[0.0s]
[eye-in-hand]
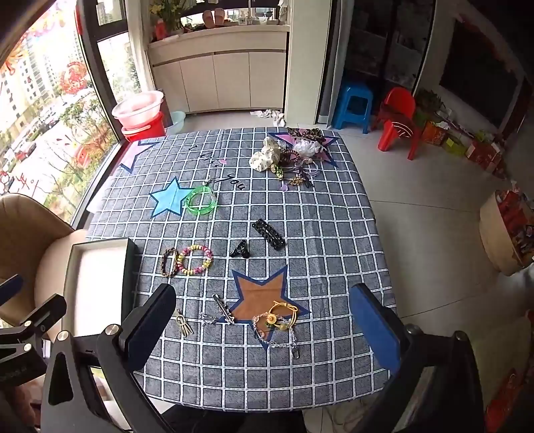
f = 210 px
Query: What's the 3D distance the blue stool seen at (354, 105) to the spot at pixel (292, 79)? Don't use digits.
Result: Sixty centimetres.
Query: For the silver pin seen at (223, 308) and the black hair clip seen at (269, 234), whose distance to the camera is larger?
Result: The black hair clip.
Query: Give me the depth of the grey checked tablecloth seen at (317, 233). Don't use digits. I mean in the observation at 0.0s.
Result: Forty-four centimetres.
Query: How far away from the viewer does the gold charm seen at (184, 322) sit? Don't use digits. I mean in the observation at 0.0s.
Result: Thirty-three centimetres.
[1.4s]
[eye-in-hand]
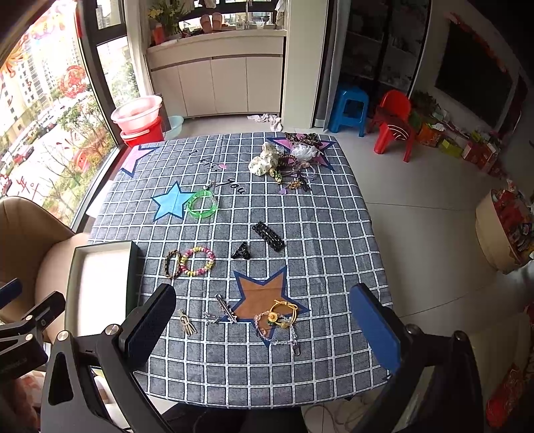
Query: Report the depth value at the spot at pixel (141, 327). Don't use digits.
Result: Seven centimetres.
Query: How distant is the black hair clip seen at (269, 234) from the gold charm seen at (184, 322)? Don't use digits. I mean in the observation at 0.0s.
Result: Twenty-five centimetres.
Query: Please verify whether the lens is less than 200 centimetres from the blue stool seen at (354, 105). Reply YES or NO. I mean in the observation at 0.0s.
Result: YES.
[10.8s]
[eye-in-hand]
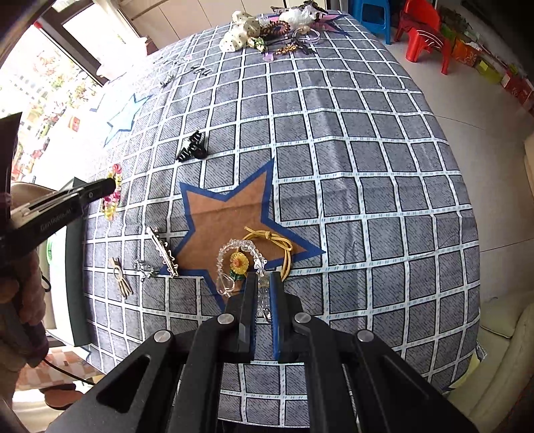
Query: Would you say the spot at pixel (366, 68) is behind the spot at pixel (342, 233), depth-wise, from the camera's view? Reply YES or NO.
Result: YES.
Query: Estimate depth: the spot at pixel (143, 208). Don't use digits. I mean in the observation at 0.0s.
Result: Forty-seven centimetres.
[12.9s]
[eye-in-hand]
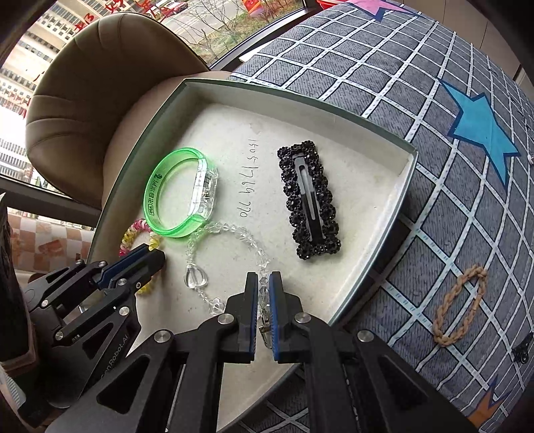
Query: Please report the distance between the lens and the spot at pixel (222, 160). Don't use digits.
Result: Sixteen centimetres.
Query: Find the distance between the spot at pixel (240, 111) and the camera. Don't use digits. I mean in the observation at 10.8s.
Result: Twenty-two centimetres.
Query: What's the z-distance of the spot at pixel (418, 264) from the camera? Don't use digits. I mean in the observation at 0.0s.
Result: Ninety-seven centimetres.
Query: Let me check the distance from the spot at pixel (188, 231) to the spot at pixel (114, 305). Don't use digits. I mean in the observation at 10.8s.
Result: Sixteen centimetres.
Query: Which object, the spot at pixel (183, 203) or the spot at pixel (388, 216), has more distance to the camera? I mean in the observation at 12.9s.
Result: The spot at pixel (183, 203).
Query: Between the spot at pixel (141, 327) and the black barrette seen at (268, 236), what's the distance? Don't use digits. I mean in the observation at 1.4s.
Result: Thirty-eight centimetres.
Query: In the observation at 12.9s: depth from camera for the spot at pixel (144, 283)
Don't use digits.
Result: Thirteen centimetres.
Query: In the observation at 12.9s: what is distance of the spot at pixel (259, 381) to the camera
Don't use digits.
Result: Twelve centimetres.
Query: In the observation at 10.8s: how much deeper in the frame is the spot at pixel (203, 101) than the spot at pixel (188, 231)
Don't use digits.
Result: Four centimetres.
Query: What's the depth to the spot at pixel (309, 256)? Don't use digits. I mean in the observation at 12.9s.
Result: Twelve centimetres.
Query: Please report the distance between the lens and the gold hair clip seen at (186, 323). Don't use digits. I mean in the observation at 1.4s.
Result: Thirty-four centimetres.
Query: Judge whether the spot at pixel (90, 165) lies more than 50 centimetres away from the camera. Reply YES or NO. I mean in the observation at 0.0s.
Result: YES.
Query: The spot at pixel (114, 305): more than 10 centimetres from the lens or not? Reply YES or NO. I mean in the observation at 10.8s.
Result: YES.
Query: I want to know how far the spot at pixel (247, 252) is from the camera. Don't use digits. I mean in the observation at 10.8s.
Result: Eighteen centimetres.
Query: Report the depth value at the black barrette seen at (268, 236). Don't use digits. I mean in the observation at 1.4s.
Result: Forty-five centimetres.
